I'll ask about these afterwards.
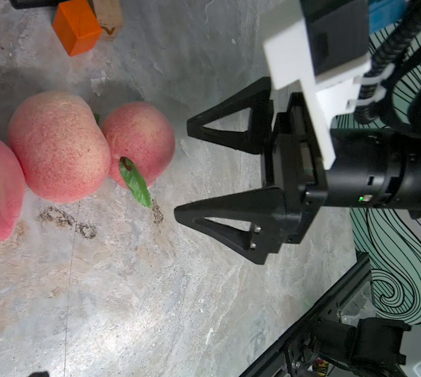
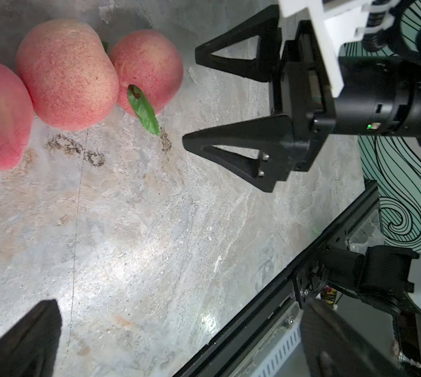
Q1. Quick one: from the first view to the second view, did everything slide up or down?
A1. Up.

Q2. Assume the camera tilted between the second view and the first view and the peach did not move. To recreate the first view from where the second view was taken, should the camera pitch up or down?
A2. Up.

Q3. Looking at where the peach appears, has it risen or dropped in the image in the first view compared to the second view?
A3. Dropped.

